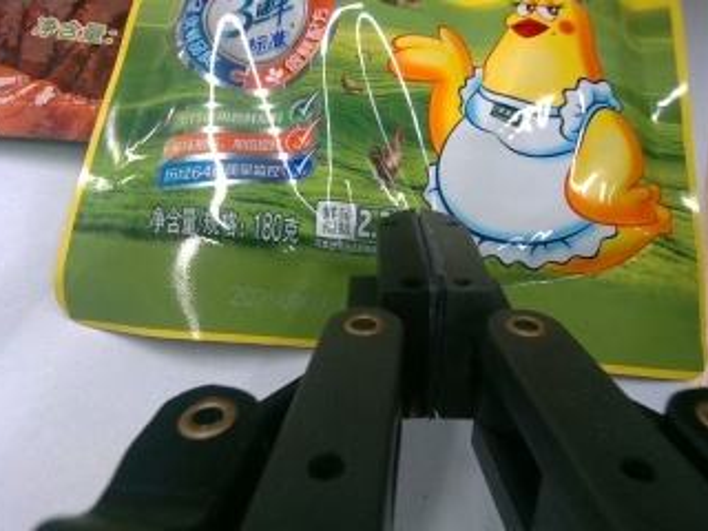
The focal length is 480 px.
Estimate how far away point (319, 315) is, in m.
0.106
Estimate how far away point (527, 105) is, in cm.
11.4
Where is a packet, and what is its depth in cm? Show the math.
Location: (490, 111)
Opposite edges: (78, 189), (695, 189)
Apparent span = 695 - 78 = 617 px
Physical span: about 14.7 cm
Depth = focal length * physical span / apparent span = 480 * 14.7 / 617 = 11.4 cm
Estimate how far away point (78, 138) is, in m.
0.124
